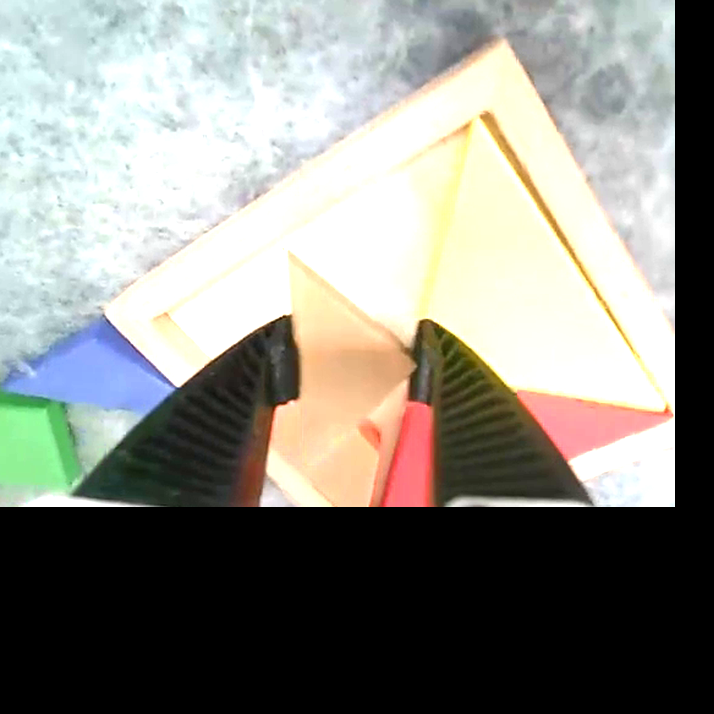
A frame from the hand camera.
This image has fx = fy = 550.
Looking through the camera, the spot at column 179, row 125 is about 13.5cm away.
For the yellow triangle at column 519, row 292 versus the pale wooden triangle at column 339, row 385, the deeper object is the yellow triangle.
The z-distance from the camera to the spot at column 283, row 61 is 12.7cm.
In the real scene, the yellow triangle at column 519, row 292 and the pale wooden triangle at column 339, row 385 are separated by 5.7cm, point to point.
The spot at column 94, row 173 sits 14.1cm from the camera.
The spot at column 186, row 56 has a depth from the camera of 12.6cm.
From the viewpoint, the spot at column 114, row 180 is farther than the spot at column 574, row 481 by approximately 5.9cm.
